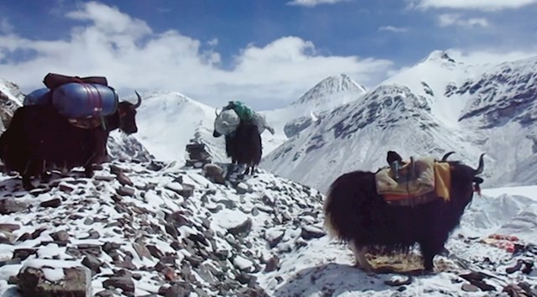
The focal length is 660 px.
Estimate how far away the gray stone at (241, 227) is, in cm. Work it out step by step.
Endpoints: (228, 232), (251, 219)
True size ~ 31.7 cm
Size in the image = sqrt((251 - 228)**2 + (232 - 219)**2) = 26 px
Distance from the camera = focal length * true size / size in the image = 660 * 31.7 / 26 = 804.7 cm
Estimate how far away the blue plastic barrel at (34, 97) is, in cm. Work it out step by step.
Endpoints: (23, 98), (48, 92)
True size ~ 25.2 cm
Size in the image = sqrt((48 - 23)**2 + (98 - 92)**2) = 26 px
Distance from the camera = focal length * true size / size in the image = 660 * 25.2 / 26 = 639.7 cm
